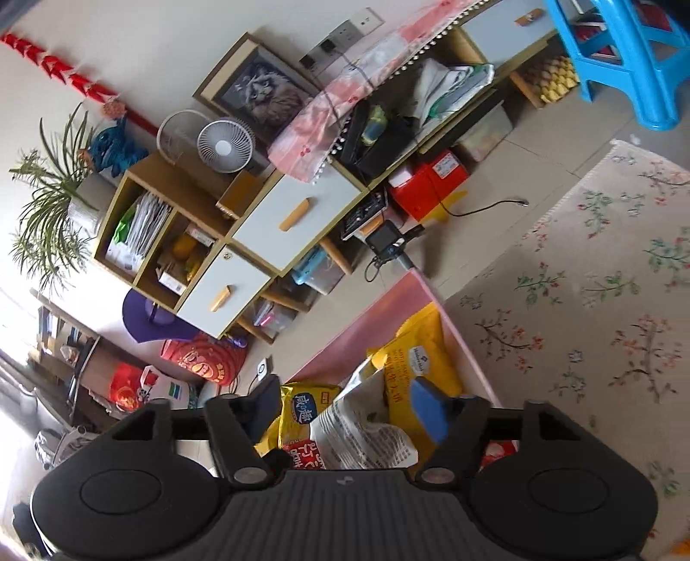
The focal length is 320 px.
Where along the depth axis is the white packet at (x=358, y=427), counting from the camera?
181 millimetres
Who is nearer to the camera, point (x=164, y=106) or the yellow packet at (x=418, y=345)?
the yellow packet at (x=418, y=345)
What's the depth of point (x=291, y=71) in this frame?
827 millimetres
